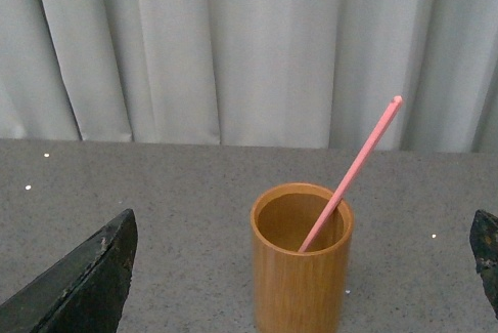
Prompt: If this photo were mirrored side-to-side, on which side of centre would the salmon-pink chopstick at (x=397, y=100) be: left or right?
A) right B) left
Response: B) left

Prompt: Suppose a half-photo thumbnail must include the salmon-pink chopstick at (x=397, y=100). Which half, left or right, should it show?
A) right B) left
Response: A) right

